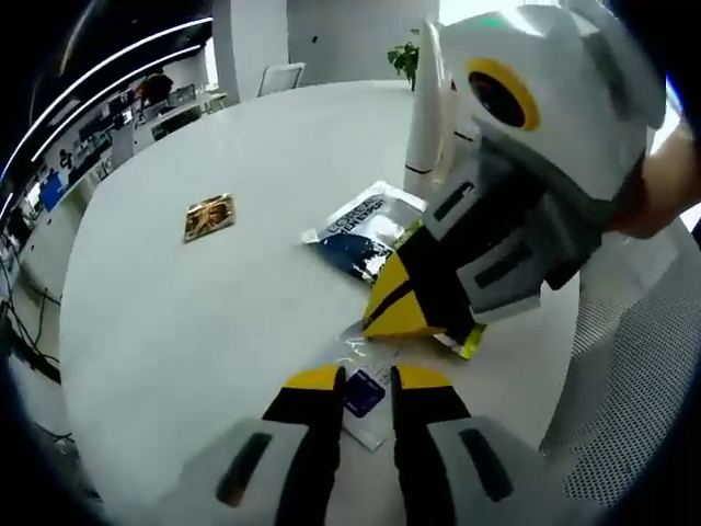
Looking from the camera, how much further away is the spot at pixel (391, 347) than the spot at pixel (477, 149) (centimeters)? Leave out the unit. 3.7
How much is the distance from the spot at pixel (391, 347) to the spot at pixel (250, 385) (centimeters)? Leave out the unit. 9.1
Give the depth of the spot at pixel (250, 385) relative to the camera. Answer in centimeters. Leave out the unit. 11.6
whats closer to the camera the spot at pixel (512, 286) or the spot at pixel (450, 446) spot at pixel (450, 446)
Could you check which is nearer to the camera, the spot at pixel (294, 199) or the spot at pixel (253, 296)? spot at pixel (253, 296)
